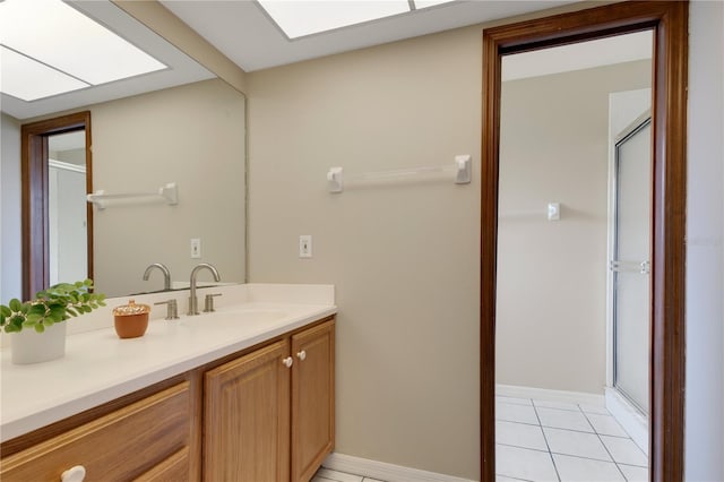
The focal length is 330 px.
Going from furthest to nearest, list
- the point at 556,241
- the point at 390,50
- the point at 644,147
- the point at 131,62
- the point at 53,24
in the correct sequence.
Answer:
the point at 556,241, the point at 644,147, the point at 390,50, the point at 131,62, the point at 53,24

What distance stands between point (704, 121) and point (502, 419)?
1950 millimetres

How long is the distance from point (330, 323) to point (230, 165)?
106 cm

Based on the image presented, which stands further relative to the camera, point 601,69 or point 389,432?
point 601,69

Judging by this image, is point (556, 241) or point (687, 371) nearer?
point (687, 371)

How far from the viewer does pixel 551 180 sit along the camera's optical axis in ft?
8.08

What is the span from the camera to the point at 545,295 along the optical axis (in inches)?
97.4

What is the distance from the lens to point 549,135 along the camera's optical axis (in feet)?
8.13

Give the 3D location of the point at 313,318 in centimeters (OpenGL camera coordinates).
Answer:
(-22, -35, -149)

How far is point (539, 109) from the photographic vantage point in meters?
2.50

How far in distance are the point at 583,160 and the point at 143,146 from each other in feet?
8.97

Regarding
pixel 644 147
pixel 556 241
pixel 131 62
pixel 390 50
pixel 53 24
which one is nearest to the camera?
pixel 53 24

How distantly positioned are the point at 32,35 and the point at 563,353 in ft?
10.7

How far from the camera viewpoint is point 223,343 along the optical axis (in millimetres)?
996

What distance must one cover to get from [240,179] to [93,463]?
1.51 metres

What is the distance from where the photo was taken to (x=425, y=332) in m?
1.60

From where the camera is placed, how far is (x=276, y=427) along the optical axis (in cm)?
123

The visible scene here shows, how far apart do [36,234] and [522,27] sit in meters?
2.02

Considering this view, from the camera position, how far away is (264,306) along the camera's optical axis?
1.78m

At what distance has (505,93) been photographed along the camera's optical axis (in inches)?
101

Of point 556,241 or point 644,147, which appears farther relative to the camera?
point 556,241

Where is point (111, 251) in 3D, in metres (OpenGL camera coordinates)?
(-0.98, -0.04, -1.29)

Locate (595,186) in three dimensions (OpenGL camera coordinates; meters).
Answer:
(1.68, 0.39, -2.38)
